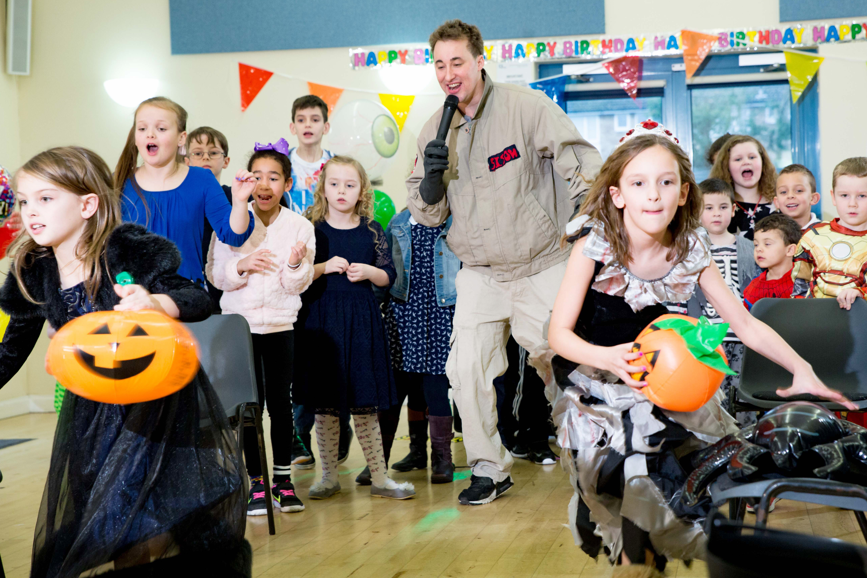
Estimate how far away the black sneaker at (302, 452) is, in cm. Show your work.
Edge pixels: (296, 433), (296, 468)
Physical span across the view ≈ 17.2 cm
Apparent span = 468 − 433 = 35 px
Focal length ≈ 770 px
Depth = focal length × physical span ÷ apparent span = 770 × 17.2 ÷ 35 = 378.4 cm
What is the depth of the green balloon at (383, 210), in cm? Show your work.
Edge pixels: (383, 192), (384, 230)
Physical span across the view ≈ 21.4 cm
Apparent span = √((384 − 383)² + (230 − 192)²) = 38 px
Depth = focal length × physical span ÷ apparent span = 770 × 21.4 ÷ 38 = 433.6 cm
